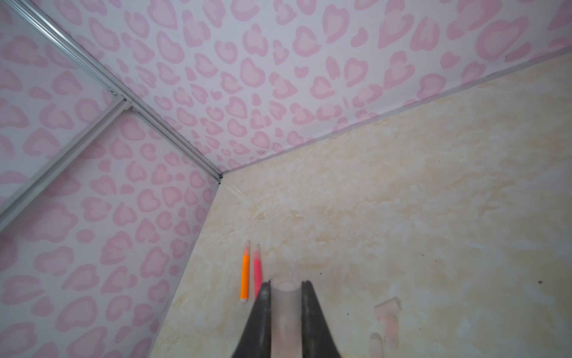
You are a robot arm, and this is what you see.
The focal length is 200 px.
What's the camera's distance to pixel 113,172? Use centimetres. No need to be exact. 59 cm
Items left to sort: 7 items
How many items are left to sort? 7 items
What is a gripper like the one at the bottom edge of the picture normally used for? It is used to grasp, hold and move objects.
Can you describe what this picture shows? A gripper is over a beige marbled surface with an orange and a pink slender stick-like item lying side by side, in front of walls covered with pink hearts.
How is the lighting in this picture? The lighting is soft and rather dim, with no harsh shadows on the tabletop.
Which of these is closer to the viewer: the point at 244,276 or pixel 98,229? the point at 244,276
